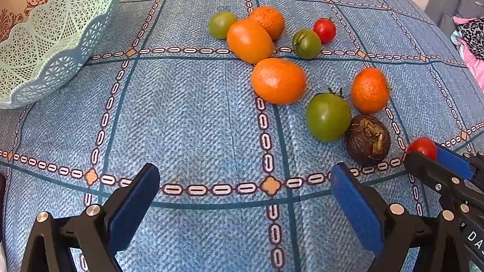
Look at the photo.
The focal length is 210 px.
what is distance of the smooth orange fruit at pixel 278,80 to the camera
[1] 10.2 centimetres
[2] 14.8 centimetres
[2]
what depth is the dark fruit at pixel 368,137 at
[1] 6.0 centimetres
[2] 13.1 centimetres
[2]
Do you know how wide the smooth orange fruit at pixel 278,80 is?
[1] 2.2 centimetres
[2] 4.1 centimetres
[2]
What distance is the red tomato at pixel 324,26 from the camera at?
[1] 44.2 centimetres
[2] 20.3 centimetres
[2]
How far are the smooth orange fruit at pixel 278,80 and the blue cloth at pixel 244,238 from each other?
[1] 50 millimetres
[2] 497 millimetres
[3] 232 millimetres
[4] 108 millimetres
[4]
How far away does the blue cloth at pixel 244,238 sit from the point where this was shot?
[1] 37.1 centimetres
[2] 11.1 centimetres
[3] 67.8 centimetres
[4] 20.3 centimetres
[2]
